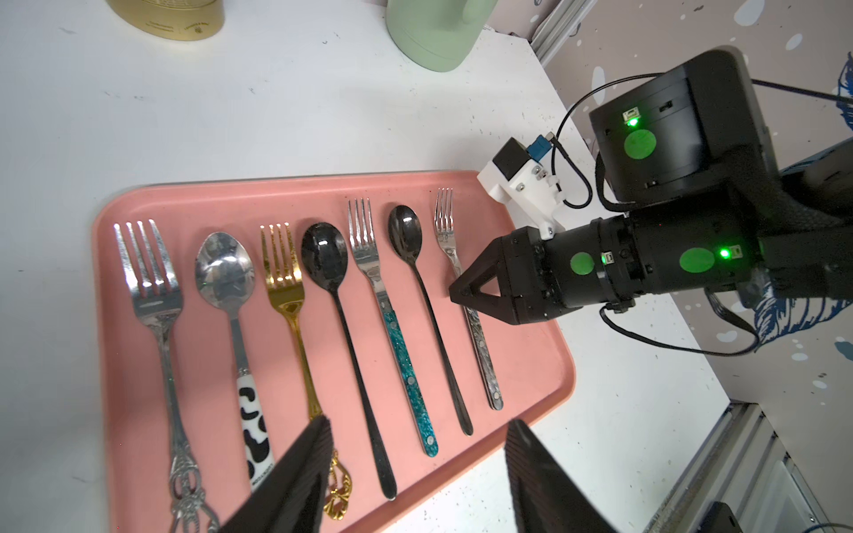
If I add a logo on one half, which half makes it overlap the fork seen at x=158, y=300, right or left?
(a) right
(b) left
(b) left
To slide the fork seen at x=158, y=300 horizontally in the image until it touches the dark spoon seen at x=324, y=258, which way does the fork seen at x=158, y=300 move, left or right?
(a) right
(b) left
(a) right
